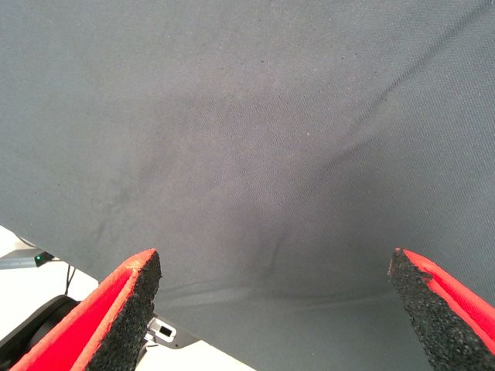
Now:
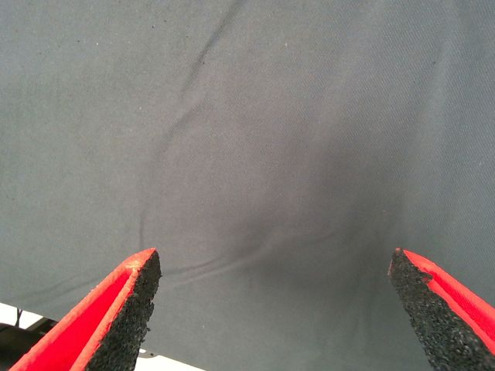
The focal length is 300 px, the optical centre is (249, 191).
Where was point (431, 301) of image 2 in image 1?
on the gripper
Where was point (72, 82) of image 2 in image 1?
[245, 100]
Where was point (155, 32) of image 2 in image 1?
[344, 63]
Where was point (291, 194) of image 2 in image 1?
[443, 242]
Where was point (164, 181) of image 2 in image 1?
[314, 209]
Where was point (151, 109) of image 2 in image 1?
[319, 137]
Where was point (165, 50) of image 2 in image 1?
[349, 82]
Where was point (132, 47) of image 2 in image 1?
[316, 75]
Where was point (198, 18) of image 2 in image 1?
[391, 56]
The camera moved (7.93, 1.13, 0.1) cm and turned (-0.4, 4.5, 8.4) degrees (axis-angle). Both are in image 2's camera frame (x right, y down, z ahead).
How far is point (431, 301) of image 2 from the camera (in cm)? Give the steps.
Match in image 1: it moves with the camera, so can't triangulate
Depth by eye ≈ 7.6 cm
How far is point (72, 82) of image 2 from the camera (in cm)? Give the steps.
Match in image 1: (245, 100)
Lens distortion: small
With the camera's turn undone = (245, 100) rotated by (0.4, -4.5, -8.4) degrees = (208, 100)
Parallax in x = 208 - 72 = 136 px
Pixels from centre = 208 - 249 = -41 px
Depth = (focal length × move right - pixels from centre × move ahead) / parallax = (300 × 7.93 - (-41) × 0.1) / 136 = (2379 - (-4.1)) / 136 = 2383.1 / 136 = 17.5 cm
